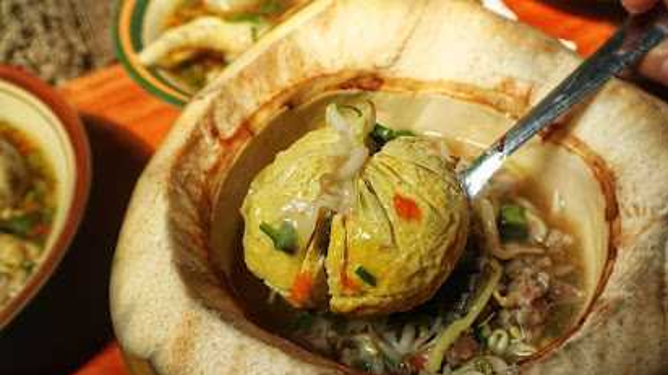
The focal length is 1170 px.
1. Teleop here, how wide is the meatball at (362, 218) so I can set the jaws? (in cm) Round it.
Somewhere near 6 centimeters.
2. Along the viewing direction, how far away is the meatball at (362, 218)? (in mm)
Estimated at 331 millimeters.
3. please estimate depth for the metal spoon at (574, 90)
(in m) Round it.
0.36 meters or so.
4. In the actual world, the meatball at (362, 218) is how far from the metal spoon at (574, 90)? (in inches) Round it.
I'd say 3 inches.
